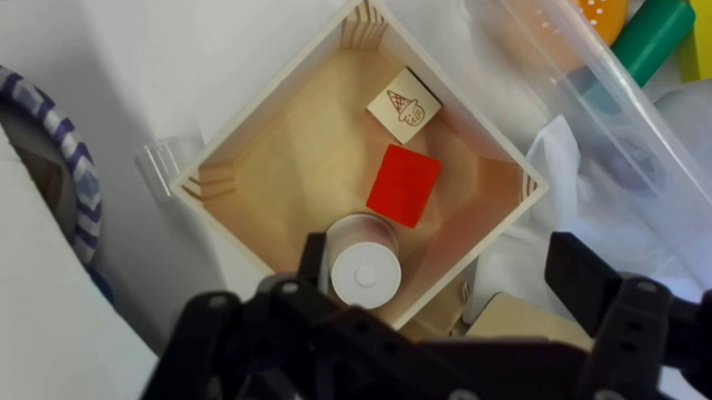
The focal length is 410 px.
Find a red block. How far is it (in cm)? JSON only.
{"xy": [403, 185], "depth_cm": 23.2}
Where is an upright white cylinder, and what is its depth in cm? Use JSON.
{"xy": [365, 275], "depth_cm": 21.9}
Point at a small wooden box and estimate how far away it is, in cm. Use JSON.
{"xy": [278, 161], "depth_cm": 25.7}
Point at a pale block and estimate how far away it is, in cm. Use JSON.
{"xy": [404, 106], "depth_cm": 22.5}
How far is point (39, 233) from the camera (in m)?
0.198
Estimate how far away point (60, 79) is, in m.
0.246
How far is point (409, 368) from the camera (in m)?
0.077
